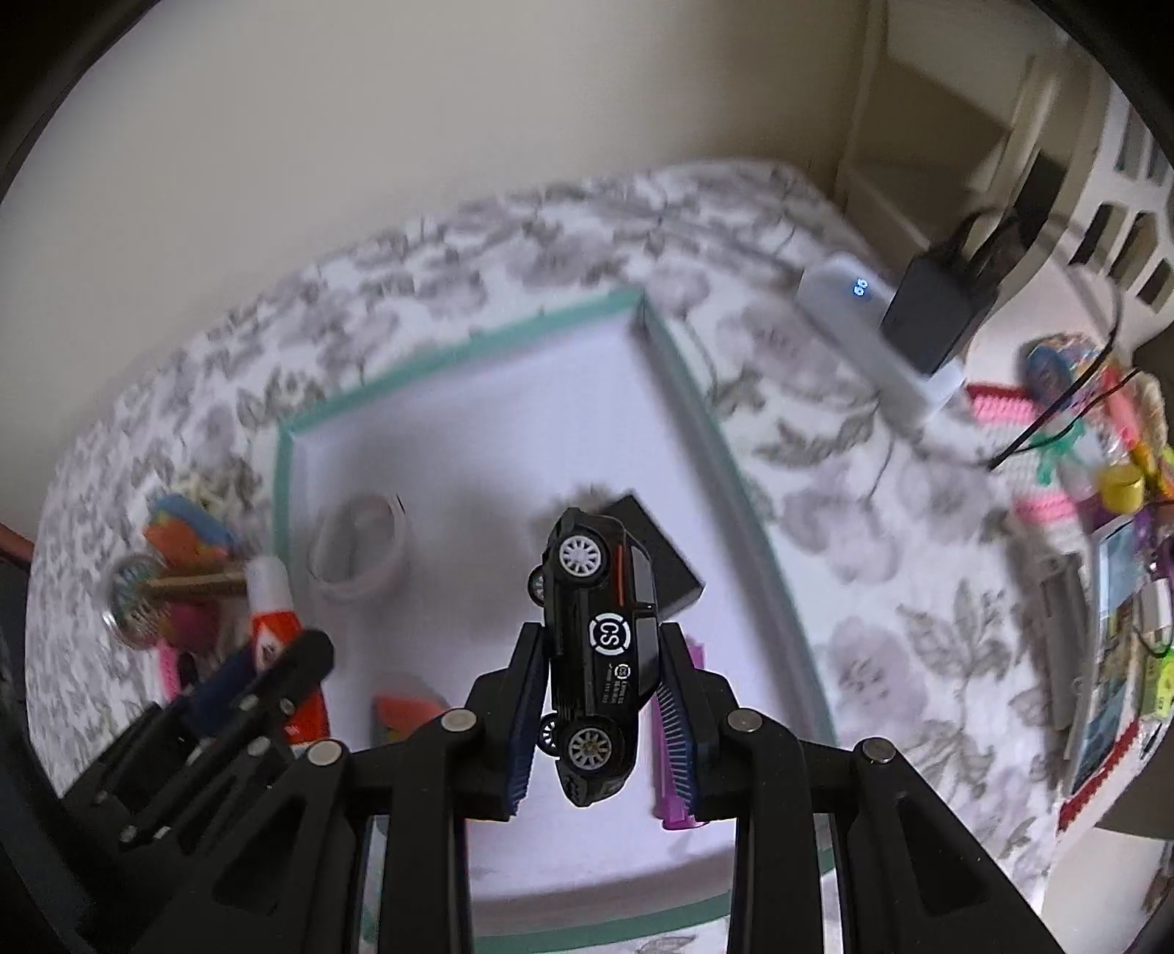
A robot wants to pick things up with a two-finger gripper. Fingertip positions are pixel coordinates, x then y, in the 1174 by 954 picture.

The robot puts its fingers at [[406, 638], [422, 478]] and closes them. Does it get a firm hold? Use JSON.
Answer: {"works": false, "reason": "slips"}

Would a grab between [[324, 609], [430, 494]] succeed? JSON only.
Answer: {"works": true}

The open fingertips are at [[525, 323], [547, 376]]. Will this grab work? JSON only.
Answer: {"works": true}

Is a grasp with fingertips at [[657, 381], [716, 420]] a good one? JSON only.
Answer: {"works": false, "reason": "finger_hits_object"}

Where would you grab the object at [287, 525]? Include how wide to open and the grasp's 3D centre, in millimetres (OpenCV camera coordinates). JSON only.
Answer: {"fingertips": [[639, 371], [677, 324]], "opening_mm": 42, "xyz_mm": [36, -95, 238]}

